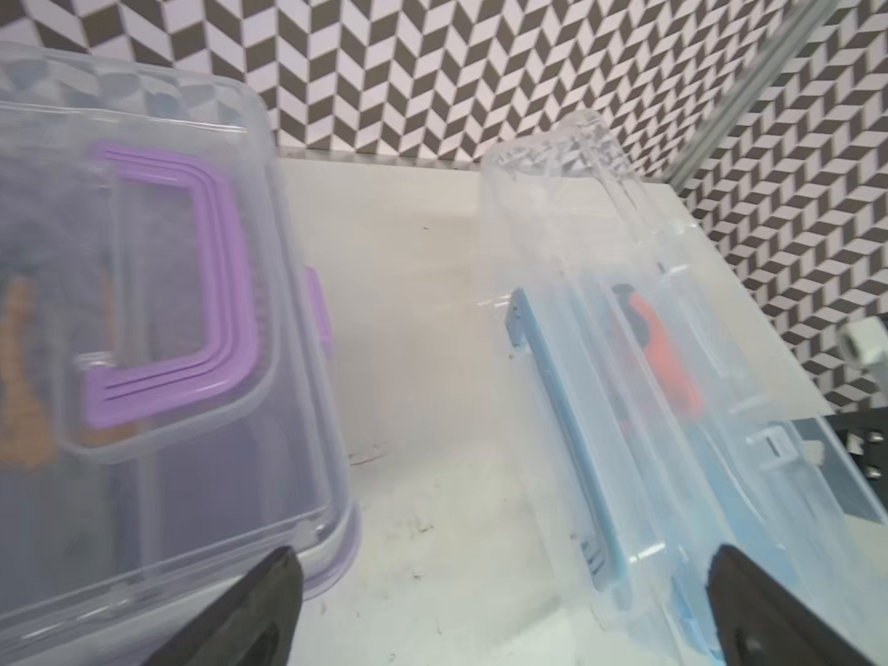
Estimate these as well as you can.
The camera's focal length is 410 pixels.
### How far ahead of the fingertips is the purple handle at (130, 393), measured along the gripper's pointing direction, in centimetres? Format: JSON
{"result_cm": 5.1}

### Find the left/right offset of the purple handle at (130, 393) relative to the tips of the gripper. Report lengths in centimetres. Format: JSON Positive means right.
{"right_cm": -11.7}

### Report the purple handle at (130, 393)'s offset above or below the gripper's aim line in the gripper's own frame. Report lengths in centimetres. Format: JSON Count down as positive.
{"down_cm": -0.1}

